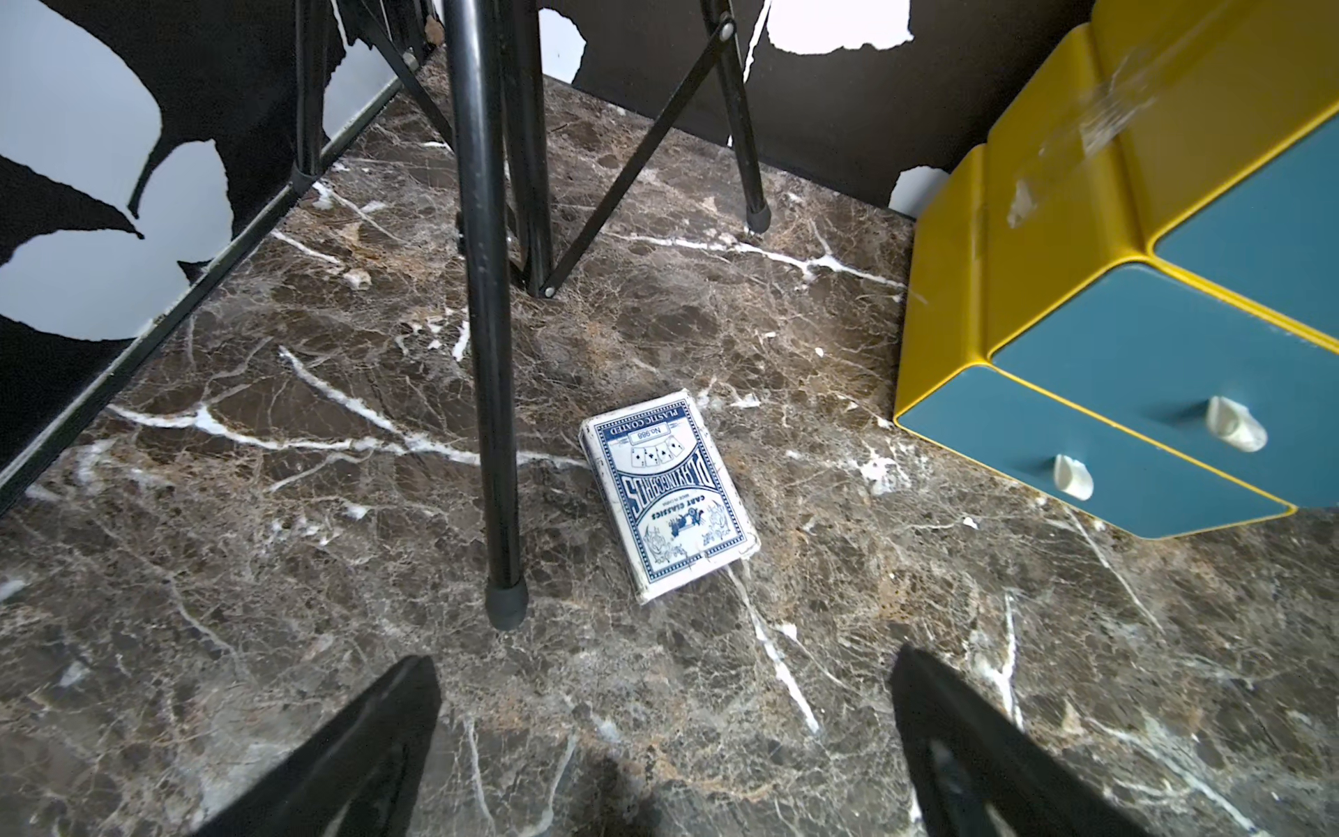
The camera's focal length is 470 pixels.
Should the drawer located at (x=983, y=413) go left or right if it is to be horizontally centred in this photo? left
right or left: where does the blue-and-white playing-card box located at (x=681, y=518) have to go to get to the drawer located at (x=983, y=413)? right
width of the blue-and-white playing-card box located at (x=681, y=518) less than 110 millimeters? yes
